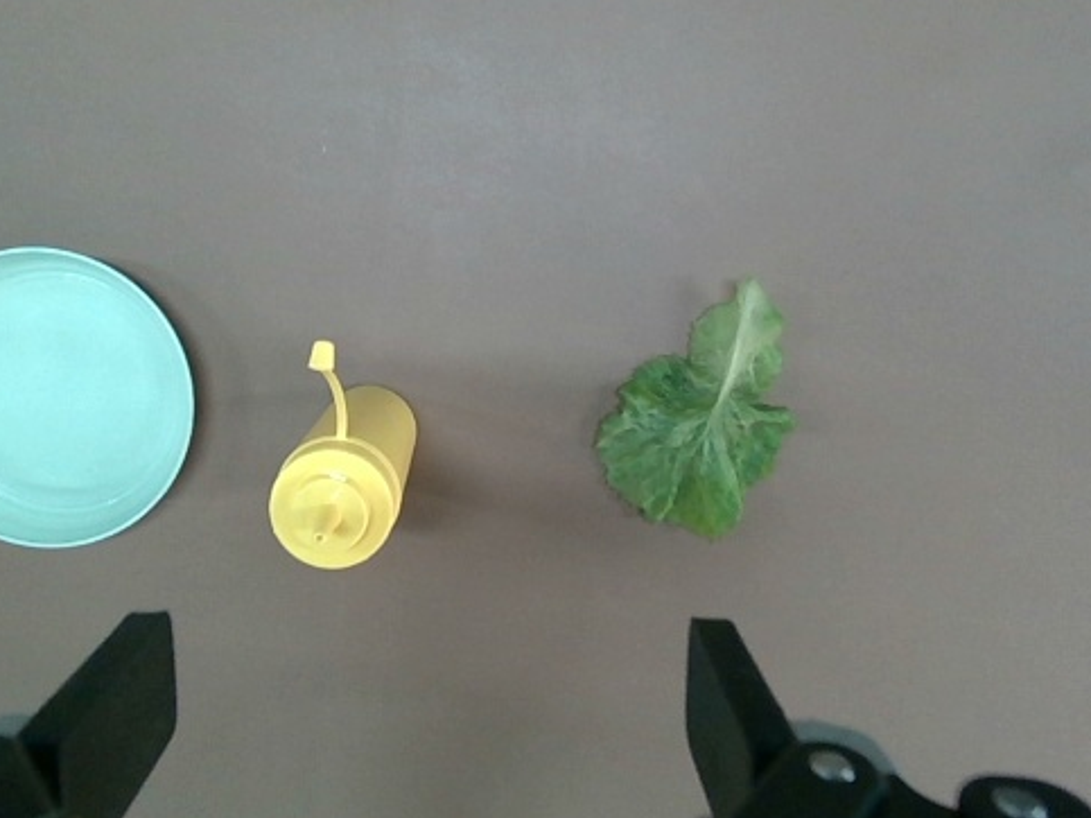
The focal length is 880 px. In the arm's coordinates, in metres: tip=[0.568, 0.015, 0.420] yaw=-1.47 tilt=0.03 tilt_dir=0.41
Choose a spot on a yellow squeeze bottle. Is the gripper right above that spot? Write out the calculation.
Yellow squeeze bottle: pixel (339, 480)
Going straight down, the gripper lands at: (482, 360)
Error right in the picture ≈ -0.065 m
Error up in the picture ≈ -0.035 m
Picture right, in the arm's axes = (cos(yaw), sin(yaw)) = (cos(-1.47), sin(-1.47)) = (0.101, -0.995)
Picture up, in the arm's axes = (-sin(yaw), cos(yaw)) = (0.995, 0.101)
Move = error right * picture right + error up * picture up = -0.065 * (0.101, -0.995) + (-0.035) * (0.995, 0.101) = (-0.041, 0.061) m
New position = tip + move = (0.568, 0.015) + (-0.041, 0.061) = (0.527, 0.076) m
Length of the move = sqrt((-0.041)^2 + 0.061^2) = 0.073 m
Lined up (within 0.02 m)? 0.073 >= 0.02, so no
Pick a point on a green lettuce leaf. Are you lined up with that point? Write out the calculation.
Green lettuce leaf: pixel (701, 434)
Going straight down, the gripper lands at: (482, 360)
Error right in the picture ≈ 0.143 m
Error up in the picture ≈ -0.049 m
Picture right, in the arm's axes = (cos(yaw), sin(yaw)) = (cos(-1.47), sin(-1.47)) = (0.101, -0.995)
Picture up, in the arm's axes = (-sin(yaw), cos(yaw)) = (0.995, 0.101)
Move = error right * picture right + error up * picture up = 0.143 * (0.101, -0.995) + (-0.049) * (0.995, 0.101) = (-0.034, -0.147) m
New position = tip + move = (0.568, 0.015) + (-0.034, -0.147) = (0.534, -0.132) m
Length of the move = sqrt((-0.034)^2 + (-0.147)^2) = 0.151 m
Lined up (within 0.02 m)? 0.151 >= 0.02, so no
